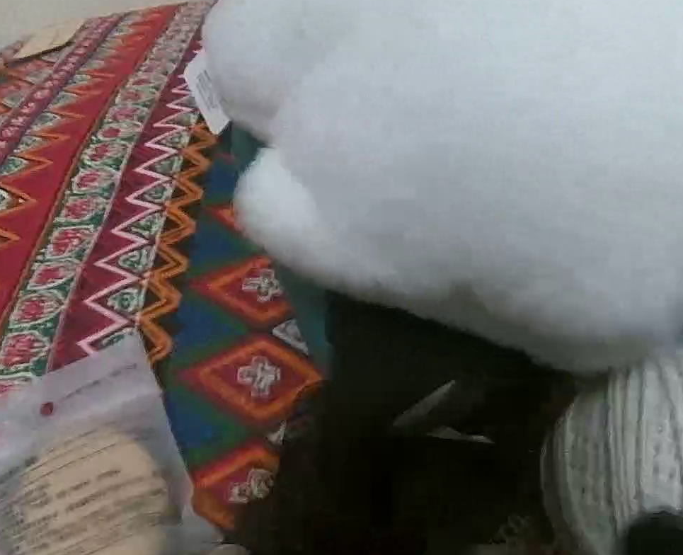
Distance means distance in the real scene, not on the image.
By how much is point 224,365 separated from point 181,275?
0.046 m

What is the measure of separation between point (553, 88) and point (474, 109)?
0.014m

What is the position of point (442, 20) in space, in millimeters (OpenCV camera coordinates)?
(18, -47, 86)

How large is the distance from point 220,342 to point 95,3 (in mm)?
478

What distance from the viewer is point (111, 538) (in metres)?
0.125

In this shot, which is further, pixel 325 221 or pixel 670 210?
pixel 325 221

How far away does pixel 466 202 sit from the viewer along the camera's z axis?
8.4 centimetres

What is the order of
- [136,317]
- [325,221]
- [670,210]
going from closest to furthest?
1. [670,210]
2. [325,221]
3. [136,317]

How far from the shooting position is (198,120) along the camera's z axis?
0.278 meters

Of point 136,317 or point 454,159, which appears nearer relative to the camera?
point 454,159

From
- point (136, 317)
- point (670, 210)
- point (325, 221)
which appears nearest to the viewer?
point (670, 210)

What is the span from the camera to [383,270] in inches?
3.78

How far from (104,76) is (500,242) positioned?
13.53 inches

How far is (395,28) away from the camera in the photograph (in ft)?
0.295

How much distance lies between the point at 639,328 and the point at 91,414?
0.155 metres

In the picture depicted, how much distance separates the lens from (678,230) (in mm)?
76

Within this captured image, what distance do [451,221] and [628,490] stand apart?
0.214 feet

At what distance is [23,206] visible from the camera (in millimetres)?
230

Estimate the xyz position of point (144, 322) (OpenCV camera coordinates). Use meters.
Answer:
(-0.071, 0.016, 0.181)

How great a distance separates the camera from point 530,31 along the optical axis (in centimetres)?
8.0

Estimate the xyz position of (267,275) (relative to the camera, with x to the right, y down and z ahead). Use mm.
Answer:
(-28, -1, 196)

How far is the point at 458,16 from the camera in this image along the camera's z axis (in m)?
0.085
